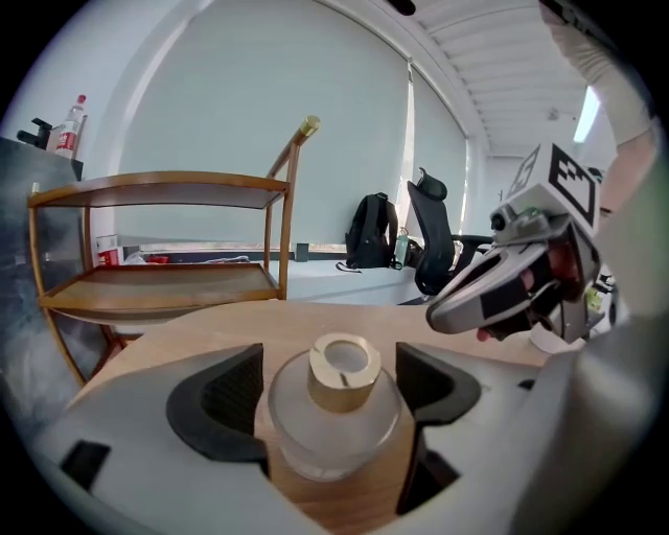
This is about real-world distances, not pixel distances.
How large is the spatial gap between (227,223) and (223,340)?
0.651 m

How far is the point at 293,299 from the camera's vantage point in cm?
67.8

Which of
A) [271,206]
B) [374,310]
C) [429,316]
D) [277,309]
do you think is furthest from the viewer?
[271,206]

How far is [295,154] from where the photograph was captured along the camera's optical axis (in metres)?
0.295

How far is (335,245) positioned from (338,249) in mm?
38

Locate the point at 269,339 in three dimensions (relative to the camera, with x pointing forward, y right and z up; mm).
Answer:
(193, -88, -97)

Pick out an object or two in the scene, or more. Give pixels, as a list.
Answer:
- container [337, 414]

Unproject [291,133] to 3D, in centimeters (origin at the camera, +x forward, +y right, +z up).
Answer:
(65.9, -22.7, 69.9)

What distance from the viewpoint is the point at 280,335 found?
20.3cm

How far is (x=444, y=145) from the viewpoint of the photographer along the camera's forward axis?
1456 millimetres

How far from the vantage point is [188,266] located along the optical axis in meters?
0.427

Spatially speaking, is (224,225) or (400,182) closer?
(224,225)

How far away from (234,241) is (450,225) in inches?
99.91

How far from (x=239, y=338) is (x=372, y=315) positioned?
0.225 meters

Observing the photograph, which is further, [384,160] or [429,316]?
[384,160]

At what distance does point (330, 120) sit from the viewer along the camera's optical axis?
2.434 feet

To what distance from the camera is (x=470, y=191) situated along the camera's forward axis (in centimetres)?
206.4

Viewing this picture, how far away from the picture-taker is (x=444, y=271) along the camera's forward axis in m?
0.997
